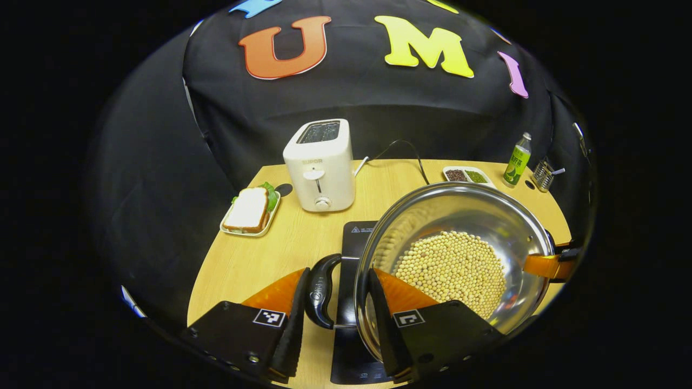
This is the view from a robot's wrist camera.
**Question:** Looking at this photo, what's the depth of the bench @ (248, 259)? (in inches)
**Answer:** approx. 10.8 inches

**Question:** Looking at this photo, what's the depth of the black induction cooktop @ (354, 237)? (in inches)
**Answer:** approx. 10.2 inches

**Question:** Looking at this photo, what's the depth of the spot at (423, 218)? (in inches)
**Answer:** approx. 7.9 inches

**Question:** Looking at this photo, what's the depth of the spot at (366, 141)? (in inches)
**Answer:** approx. 21.2 inches

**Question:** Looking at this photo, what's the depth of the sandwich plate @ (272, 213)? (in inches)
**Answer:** approx. 13.7 inches

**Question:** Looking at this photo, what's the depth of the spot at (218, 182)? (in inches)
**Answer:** approx. 22.0 inches

